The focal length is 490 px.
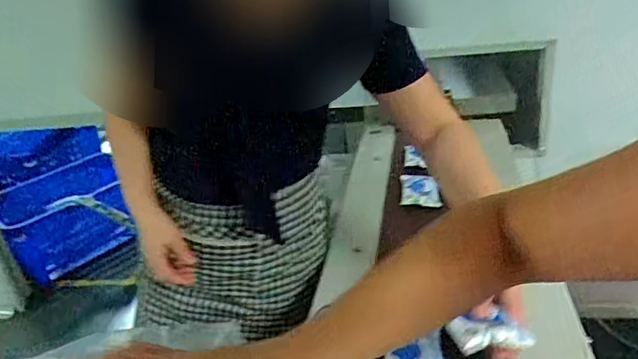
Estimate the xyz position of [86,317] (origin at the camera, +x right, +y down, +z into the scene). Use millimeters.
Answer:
(-1013, 600, 2114)

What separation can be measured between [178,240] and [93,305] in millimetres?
1569

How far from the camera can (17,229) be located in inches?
75.20

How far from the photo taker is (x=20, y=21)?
1.273 metres

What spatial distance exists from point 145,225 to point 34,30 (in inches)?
31.08

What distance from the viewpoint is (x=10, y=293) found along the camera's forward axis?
1.964 metres

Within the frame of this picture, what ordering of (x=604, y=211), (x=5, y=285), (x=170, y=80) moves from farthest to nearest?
(x=5, y=285) → (x=170, y=80) → (x=604, y=211)

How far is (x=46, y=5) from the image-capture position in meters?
1.185

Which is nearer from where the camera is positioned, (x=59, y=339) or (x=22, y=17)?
(x=22, y=17)

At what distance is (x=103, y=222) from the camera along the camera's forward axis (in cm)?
205.6

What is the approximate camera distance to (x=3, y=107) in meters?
1.540

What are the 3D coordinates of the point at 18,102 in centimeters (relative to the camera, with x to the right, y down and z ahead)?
(-92.4, -23.6, 149.7)

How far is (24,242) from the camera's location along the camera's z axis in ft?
6.374

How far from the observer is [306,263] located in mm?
905

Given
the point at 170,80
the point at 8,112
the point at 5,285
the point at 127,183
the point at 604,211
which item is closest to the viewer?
the point at 604,211

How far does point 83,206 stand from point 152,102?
59.06 inches

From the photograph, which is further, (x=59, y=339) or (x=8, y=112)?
(x=59, y=339)

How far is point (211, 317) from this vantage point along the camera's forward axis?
2.981ft

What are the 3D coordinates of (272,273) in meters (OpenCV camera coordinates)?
(-0.084, 0.169, 0.872)

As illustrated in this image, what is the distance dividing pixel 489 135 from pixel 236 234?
0.932 metres

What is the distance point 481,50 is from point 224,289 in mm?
950

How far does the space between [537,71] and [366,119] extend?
0.536 meters
